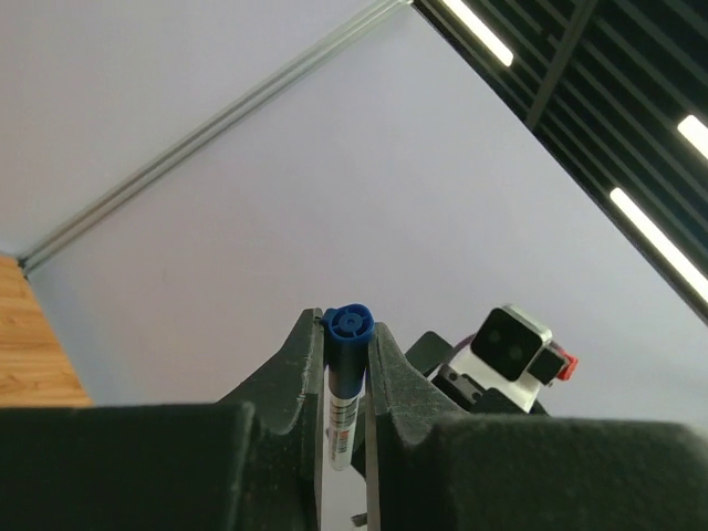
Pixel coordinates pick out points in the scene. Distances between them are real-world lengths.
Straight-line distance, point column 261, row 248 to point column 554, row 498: 90.7 cm.
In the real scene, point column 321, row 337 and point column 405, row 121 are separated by 87.9 cm, point to point.
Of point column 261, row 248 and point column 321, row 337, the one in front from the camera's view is point column 321, row 337.
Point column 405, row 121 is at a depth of 94.1 cm.
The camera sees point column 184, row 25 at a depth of 75.4 cm.
